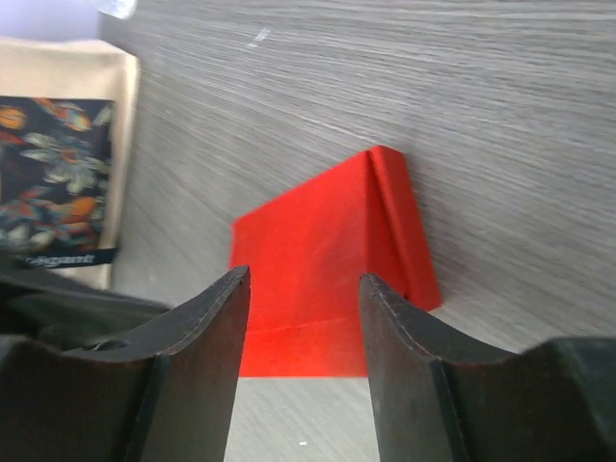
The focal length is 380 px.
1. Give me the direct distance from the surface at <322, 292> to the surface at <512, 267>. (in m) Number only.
0.082
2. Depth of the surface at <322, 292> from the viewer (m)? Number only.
0.173
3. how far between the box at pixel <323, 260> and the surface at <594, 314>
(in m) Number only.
0.108
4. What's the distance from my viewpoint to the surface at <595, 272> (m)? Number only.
0.137
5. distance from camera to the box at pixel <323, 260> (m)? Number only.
0.179
